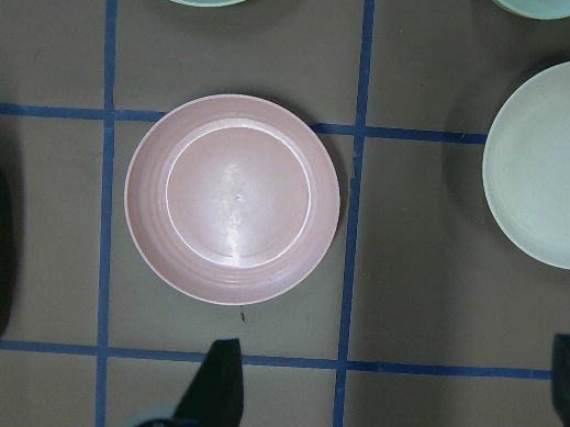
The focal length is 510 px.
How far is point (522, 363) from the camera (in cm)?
52.8
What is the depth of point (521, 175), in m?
0.502
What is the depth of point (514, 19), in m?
0.496
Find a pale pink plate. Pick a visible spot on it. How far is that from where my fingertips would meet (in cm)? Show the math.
Where the fingertips would meet: pixel (393, 348), depth ≈ 16.0 cm
Pale pink plate: pixel (233, 188), depth ≈ 50.5 cm
Ahead = object depth - fingertip depth = 50.5 - 16.0 = 34.5 cm
Right of the fingertips ≈ -13.2 cm
Down from the fingertips ≈ -3.5 cm
Distance = √(ahead² + right² + down²) = √(34.5² + (-13.2)² + (-3.5)²) = 37.1 cm
